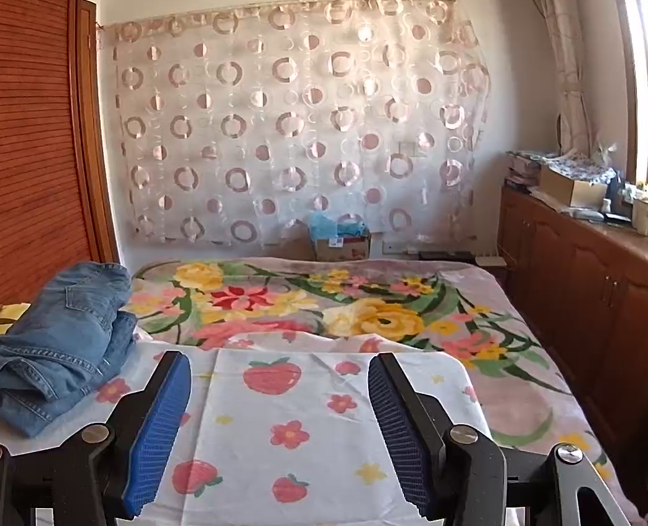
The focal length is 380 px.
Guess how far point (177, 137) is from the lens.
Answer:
about 194.4 centimeters
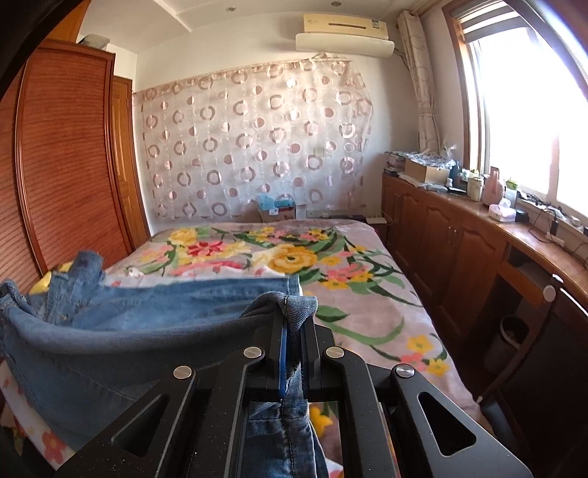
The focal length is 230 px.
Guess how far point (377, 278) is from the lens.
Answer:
about 85.2 centimeters
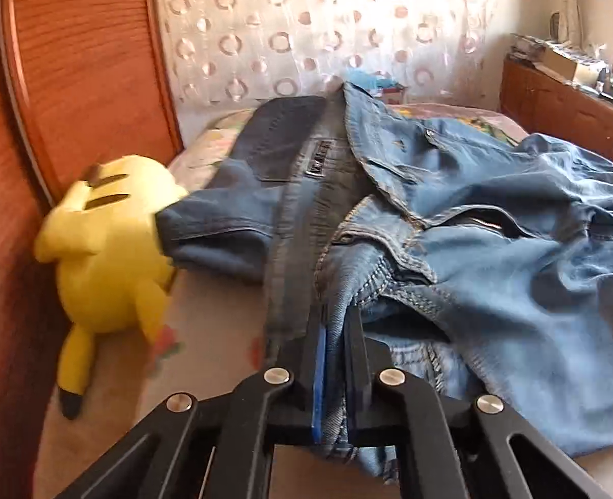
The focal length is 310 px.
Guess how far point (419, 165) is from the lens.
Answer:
about 30.1 centimeters
